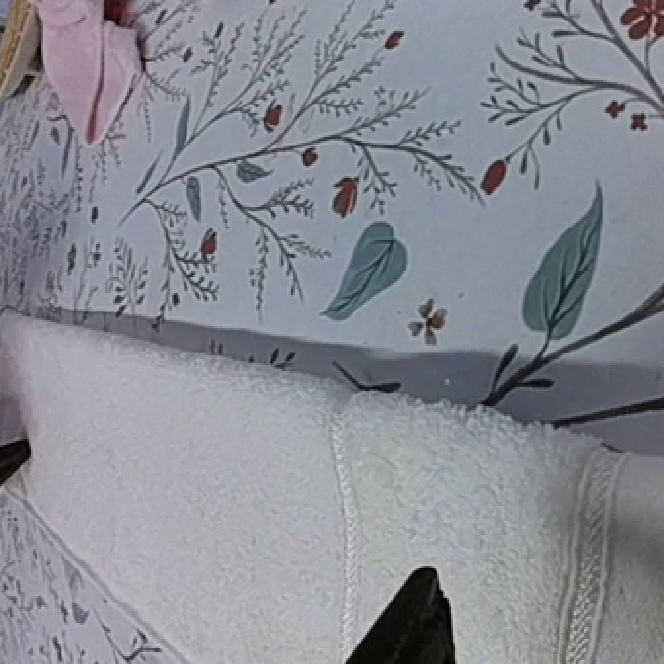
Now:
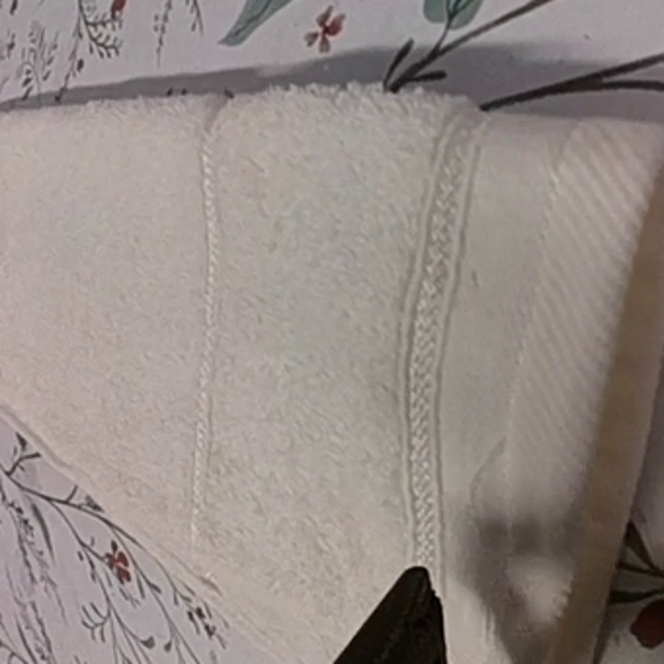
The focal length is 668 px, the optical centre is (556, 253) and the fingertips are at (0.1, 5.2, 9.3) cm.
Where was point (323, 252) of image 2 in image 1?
[468, 555]
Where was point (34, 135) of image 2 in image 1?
[142, 371]
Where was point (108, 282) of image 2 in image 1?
[236, 524]
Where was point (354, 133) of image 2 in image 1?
[490, 459]
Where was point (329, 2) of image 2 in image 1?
[428, 294]
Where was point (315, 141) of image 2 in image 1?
[449, 456]
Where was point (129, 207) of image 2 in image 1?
[254, 464]
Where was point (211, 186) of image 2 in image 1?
[345, 471]
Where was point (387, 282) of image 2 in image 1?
[543, 595]
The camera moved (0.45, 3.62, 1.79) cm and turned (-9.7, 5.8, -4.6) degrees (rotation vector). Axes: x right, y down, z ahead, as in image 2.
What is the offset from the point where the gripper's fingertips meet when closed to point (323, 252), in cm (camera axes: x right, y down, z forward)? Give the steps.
In image 1: (468, 555)
Lens distortion: too large to triangulate
Estimated depth ≈ 11.5 cm
Right of the camera ≈ -4.2 cm
Down from the camera ≈ 0.0 cm
Offset = (right, down, depth) - fingertips = (-4.2, 0.0, 11.5) - (0.1, 5.2, 9.3) = (-4.3, -5.2, 2.2) cm
Between the fingers? no
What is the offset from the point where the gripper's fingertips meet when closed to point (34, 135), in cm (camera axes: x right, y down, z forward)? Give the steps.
In image 1: (142, 371)
Lens distortion: too large to triangulate
Estimated depth ≈ 18.3 cm
Right of the camera ≈ -18.4 cm
Down from the camera ≈ -4.2 cm
Offset = (right, down, depth) - fingertips = (-18.4, -4.2, 18.3) - (0.1, 5.2, 9.3) = (-18.5, -9.4, 9.0) cm
Between the fingers? no
